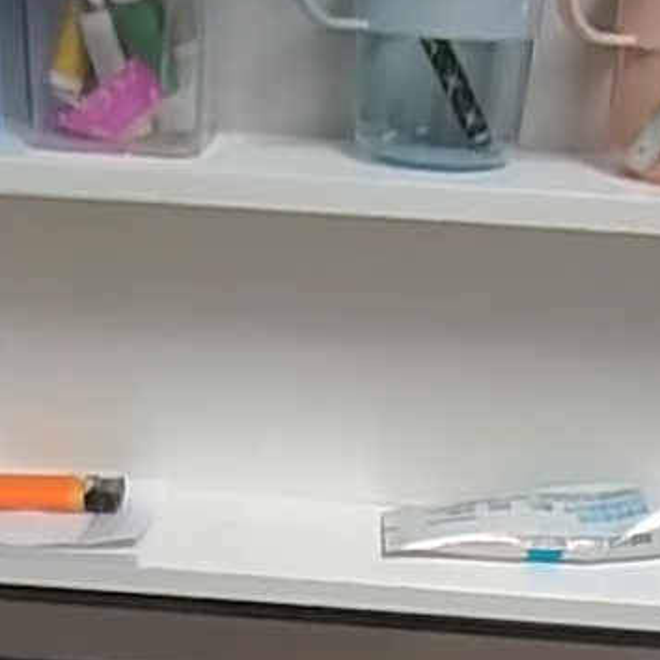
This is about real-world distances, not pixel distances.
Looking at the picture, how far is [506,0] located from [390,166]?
0.090 meters

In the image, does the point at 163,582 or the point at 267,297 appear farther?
the point at 267,297

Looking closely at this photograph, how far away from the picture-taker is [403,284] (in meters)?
0.678

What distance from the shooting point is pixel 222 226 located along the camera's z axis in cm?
66.6

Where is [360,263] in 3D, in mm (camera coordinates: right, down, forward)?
(18, -39, 677)

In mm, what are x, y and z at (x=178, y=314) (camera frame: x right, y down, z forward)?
(-89, -9, 668)

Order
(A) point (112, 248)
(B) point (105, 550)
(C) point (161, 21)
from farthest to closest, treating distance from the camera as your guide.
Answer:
(A) point (112, 248), (B) point (105, 550), (C) point (161, 21)

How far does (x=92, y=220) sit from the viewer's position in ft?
2.105

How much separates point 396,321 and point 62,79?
255mm

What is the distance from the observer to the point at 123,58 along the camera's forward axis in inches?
19.65

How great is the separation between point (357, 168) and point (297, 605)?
0.224 meters

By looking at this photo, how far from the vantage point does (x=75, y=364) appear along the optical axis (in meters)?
0.651

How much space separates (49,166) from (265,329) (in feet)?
0.653

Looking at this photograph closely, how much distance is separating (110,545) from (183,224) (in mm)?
201

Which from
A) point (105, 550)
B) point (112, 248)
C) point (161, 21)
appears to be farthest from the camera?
point (112, 248)

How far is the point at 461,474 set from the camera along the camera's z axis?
66.8cm

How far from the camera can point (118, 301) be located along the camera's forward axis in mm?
656

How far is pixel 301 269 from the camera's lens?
26.62 inches

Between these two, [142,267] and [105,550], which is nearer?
[105,550]

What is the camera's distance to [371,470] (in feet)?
2.215

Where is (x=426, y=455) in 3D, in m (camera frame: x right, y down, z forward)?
(0.057, 0.075, 0.672)

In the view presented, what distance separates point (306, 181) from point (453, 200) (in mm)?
68

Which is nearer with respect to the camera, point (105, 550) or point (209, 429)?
point (105, 550)
